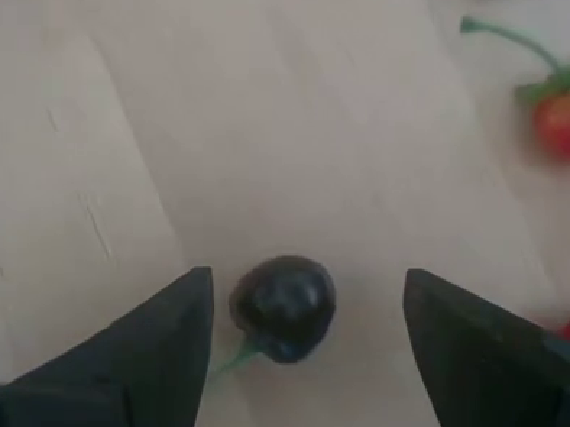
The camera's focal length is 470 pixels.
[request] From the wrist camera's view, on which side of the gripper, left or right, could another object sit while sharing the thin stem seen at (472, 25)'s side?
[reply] right
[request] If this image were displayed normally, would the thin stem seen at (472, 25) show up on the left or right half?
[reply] right
